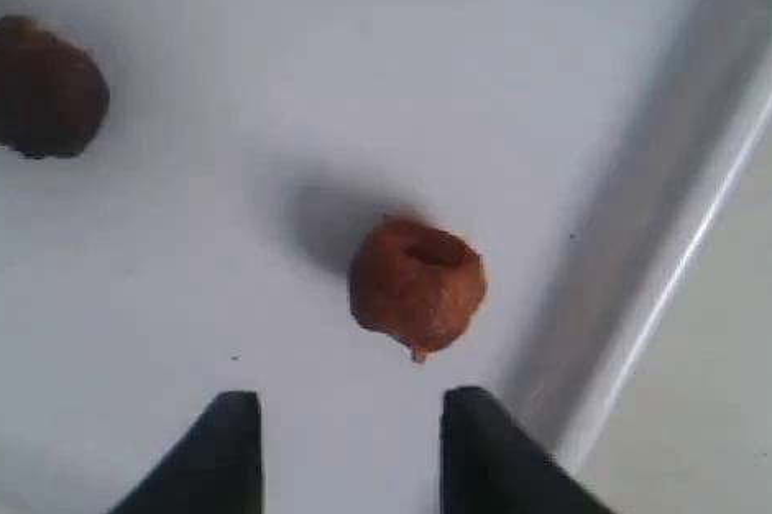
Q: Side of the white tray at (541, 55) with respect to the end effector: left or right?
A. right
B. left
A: A.
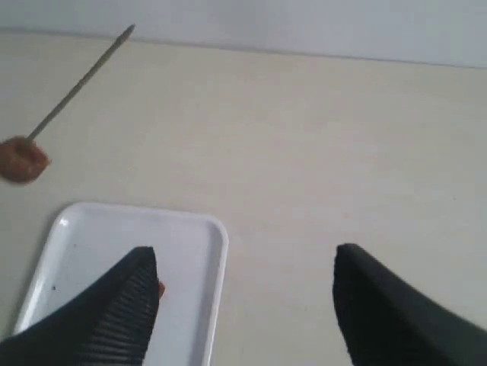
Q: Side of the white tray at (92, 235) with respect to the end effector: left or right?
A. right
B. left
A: B.
